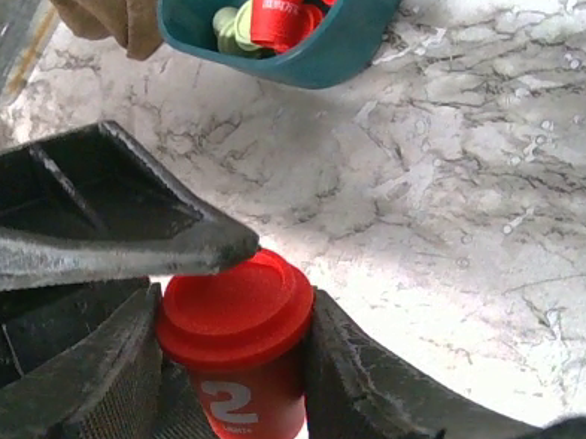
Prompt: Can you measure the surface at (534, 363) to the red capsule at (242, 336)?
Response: 20.6 centimeters

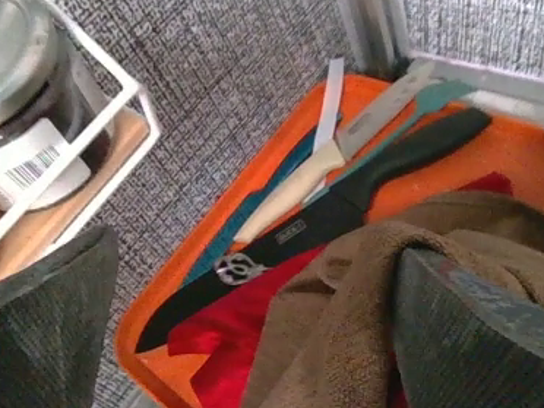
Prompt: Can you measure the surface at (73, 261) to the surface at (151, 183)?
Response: 30.1 centimeters

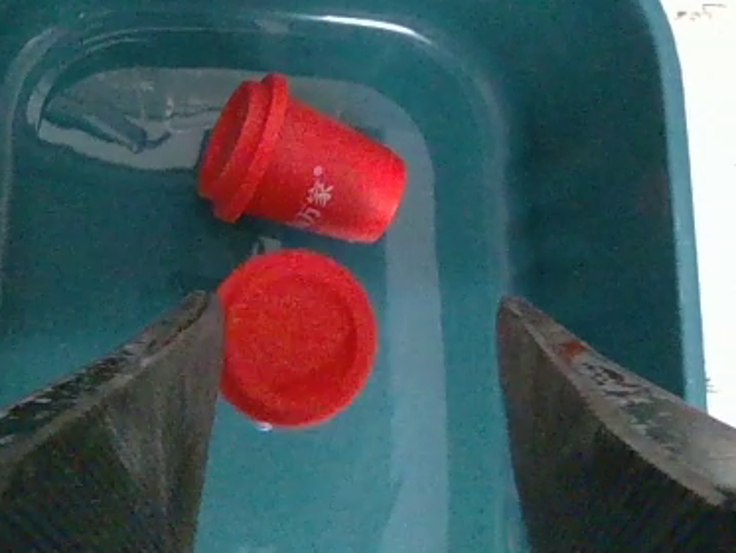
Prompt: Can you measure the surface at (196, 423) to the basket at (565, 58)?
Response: 12.1 centimeters

